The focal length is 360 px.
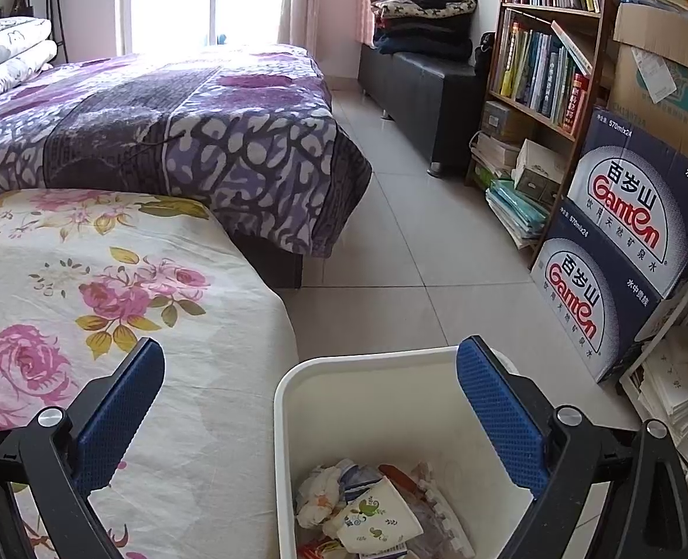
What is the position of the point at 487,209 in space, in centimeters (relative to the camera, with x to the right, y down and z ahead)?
(48.9, -22.6, 114.4)

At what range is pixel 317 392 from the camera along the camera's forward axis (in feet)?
1.034

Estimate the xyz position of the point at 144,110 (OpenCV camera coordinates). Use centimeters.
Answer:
(-36.6, -30.7, 53.9)

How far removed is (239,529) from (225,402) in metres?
0.105

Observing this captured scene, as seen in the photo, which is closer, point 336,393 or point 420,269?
point 336,393

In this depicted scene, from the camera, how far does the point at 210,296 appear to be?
35.0cm

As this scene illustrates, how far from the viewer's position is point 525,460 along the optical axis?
0.226 feet

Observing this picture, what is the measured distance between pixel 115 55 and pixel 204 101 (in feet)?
7.522

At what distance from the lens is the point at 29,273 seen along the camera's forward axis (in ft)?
1.039

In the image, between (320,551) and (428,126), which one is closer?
(320,551)

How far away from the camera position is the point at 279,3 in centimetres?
186.7

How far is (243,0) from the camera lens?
6.182 ft

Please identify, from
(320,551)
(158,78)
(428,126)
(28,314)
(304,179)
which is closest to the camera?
(28,314)

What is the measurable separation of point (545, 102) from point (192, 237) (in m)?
0.970

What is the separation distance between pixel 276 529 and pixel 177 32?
286.4 centimetres

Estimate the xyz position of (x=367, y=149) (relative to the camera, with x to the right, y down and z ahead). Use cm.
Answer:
(10.4, -53.3, 142.8)

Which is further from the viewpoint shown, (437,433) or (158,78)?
(158,78)

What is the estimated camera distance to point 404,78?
1.380m

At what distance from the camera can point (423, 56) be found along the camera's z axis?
4.642ft

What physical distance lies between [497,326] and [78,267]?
30.19 inches

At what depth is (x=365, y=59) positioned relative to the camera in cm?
204.3

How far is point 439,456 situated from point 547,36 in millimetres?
1057

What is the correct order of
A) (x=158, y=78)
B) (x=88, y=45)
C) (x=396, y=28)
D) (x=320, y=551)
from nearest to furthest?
1. (x=320, y=551)
2. (x=158, y=78)
3. (x=396, y=28)
4. (x=88, y=45)
